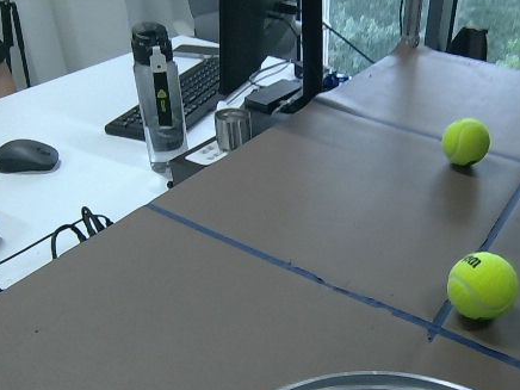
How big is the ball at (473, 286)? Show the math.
True size ≈ 6.7 cm
Edge pixels: (447, 286), (518, 286)
Size in the image = 518 − 447 = 71 px
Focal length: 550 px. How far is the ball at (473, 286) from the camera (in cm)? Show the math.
Distance = focal length × true size ÷ size in the image = 550 × 6.7 ÷ 71 = 51.9 cm
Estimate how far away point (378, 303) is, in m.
0.58
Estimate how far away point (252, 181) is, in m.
0.77
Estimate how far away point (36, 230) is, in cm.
82.1
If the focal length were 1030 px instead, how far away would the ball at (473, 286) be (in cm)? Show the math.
Distance = focal length × true size ÷ size in the image = 1030 × 6.7 ÷ 71 = 97.2 cm
